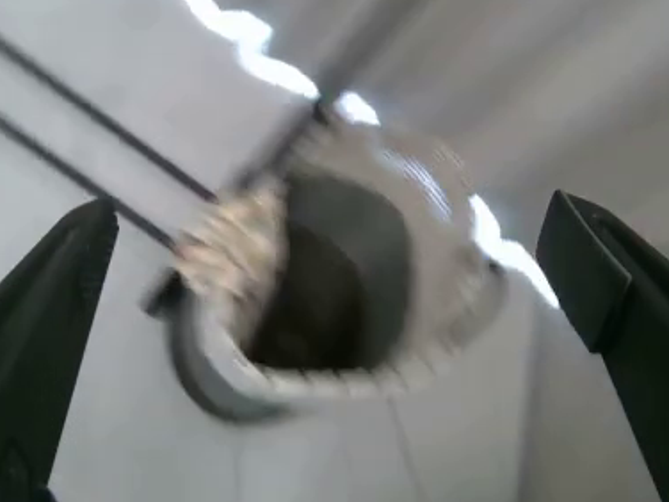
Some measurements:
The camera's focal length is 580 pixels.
> If I'm looking through this camera, how far away is pixel (419, 107)? Round it.
1.4 m
> Which is closer: pixel (392, 102), pixel (164, 324)?
pixel (164, 324)
> Calculate the distance from pixel (392, 102) to pixel (120, 111). Round it.
0.6 m
> Work out how far pixel (436, 488) is from the camera's viewpoint. Round it.
1.3 m
